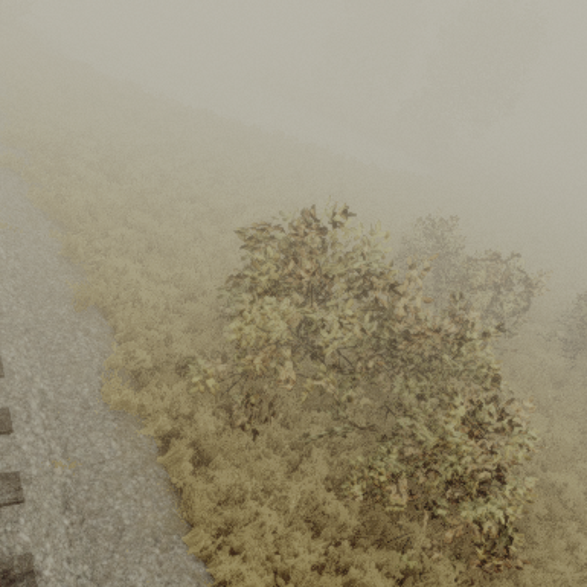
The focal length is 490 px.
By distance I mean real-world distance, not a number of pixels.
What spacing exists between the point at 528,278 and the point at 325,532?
854 centimetres

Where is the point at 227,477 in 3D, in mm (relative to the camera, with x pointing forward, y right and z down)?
(6557, -934, 2626)

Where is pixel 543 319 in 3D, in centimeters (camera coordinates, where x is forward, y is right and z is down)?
(1647, 828, 98)

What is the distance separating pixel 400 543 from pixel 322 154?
23604mm

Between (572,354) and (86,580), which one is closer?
(86,580)

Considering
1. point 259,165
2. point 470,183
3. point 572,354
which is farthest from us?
point 470,183

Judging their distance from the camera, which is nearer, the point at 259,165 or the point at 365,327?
the point at 365,327

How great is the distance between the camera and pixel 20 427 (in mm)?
5684

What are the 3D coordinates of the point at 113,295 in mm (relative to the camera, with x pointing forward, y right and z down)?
(9255, -3415, 84)

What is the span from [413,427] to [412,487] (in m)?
1.47

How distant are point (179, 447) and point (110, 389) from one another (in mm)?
1288

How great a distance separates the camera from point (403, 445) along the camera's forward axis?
6.95m

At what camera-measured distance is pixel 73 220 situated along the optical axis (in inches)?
453

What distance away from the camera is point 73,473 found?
5488 millimetres

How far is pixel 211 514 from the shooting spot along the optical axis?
5.92 meters

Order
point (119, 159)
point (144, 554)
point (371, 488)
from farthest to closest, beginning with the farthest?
1. point (119, 159)
2. point (371, 488)
3. point (144, 554)

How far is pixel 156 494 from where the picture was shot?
5691mm

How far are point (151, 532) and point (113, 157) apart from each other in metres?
13.6

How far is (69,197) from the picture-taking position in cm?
1217

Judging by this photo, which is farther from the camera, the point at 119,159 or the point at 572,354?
the point at 119,159
